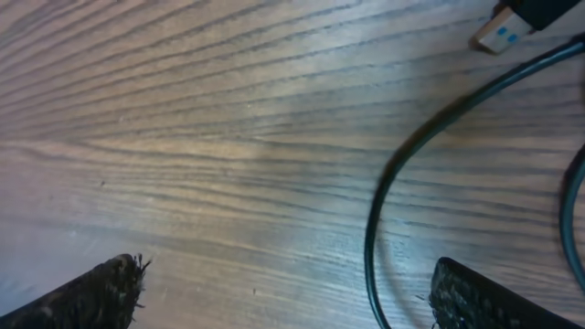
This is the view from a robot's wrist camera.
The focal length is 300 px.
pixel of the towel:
Can't see any towel.
gripper lateral delta to the plug at pixel (498, 34):
Right: 71 mm.
